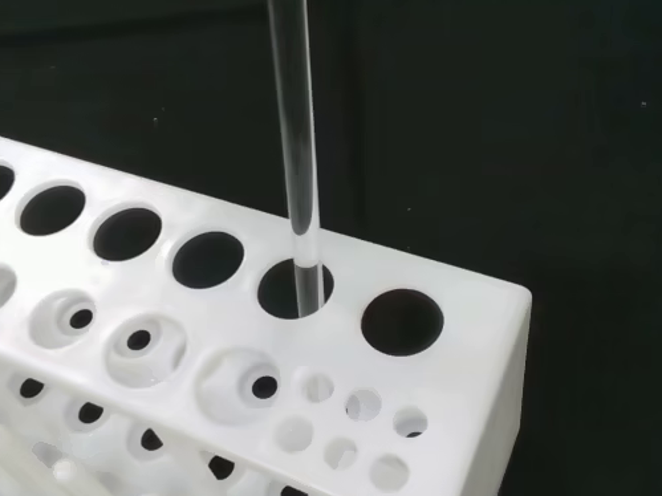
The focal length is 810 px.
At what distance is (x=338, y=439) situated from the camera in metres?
0.20

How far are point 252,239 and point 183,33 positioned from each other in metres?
0.24

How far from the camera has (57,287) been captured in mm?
233

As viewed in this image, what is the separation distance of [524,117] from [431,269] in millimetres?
173

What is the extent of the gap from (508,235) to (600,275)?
3.8 centimetres

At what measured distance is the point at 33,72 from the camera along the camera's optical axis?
431 millimetres

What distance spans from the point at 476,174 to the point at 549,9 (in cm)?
11.3

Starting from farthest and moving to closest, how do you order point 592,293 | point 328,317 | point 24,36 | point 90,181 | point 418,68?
point 24,36, point 418,68, point 592,293, point 90,181, point 328,317

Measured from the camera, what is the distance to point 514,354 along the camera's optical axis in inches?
8.22

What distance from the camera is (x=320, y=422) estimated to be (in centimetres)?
19.8

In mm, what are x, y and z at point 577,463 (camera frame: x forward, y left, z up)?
(274, -82, -72)

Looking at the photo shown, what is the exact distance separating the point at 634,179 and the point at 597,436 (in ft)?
0.38

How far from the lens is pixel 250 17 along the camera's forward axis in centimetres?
43.5

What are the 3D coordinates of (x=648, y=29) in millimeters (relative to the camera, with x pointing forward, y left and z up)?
(391, -151, 104)

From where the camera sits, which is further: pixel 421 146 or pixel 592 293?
pixel 421 146

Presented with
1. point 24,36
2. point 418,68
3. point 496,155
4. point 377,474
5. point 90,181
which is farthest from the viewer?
point 24,36

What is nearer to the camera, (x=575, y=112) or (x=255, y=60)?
(x=575, y=112)

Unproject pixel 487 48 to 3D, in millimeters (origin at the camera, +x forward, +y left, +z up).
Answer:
(397, -76, 98)

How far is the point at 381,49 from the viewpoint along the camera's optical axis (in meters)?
0.41

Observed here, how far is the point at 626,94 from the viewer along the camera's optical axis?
1.207 ft

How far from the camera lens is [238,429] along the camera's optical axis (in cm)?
19.8

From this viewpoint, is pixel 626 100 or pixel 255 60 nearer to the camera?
pixel 626 100
